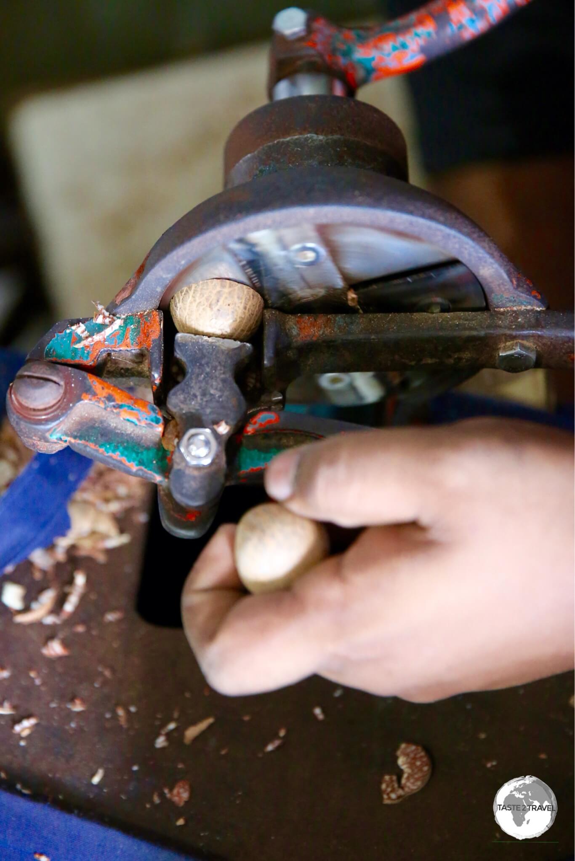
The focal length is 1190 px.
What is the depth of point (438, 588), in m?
0.374
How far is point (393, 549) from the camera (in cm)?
37.9
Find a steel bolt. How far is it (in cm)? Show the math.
Position in the image: (37, 393)
Opposite edges: (12, 391), (63, 394)
Size in the image = √((63 - 12)² + (394 - 391)²) = 51 px
True size ≈ 1.8 cm
Depth = focal length · true size / size in the image = 1190 · 1.8 / 51 = 42.0 cm
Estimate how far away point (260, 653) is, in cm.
39.1
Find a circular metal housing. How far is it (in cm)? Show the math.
Position in the image: (313, 139)
Opposite edges: (225, 144), (403, 137)
Size in the image = √((403 - 225)² + (144 - 137)²) = 178 px
True size ≈ 6.6 cm
Depth = focal length · true size / size in the image = 1190 · 6.6 / 178 = 44.1 cm
